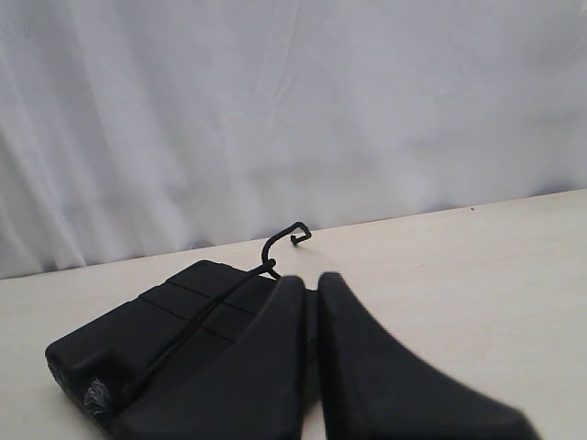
Give me the range from the camera to the spot at <157, 93>. (Unit: inches) Answer: 28.1 inches.
How far is the spot at <278, 106> from me, looking through this camera? (Unit: inches) Answer: It's about 27.5 inches away.
I want to know how far the spot at <16, 371> is from the camera. (Unit: inches) Answer: 21.9 inches from the camera.
Please determine how far apart the spot at <483, 192> and the spot at <460, 312> are. (Unit: inches) Answer: Close to 11.4 inches.
Depth-wise, how much farther is the spot at <483, 192> than the spot at <460, 312>? (Unit: inches) Answer: I'd say 9.0 inches.
what depth is the spot at <581, 312> at
(Unit: inches) Answer: 17.3 inches.
What's the range from the camera to the spot at <85, 174>? (Unit: inches) Answer: It's 30.8 inches away.
